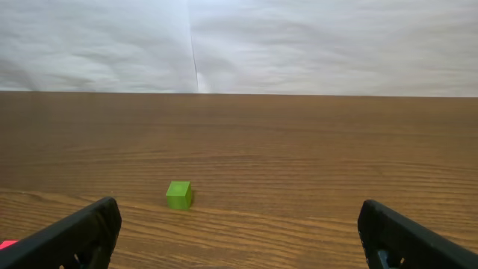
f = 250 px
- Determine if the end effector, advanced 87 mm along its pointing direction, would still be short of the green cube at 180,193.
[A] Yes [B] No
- [A]
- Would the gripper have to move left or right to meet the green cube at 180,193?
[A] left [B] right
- [A]
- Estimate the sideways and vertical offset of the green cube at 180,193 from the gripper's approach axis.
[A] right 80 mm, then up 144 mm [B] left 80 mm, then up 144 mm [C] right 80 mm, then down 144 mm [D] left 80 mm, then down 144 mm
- [D]
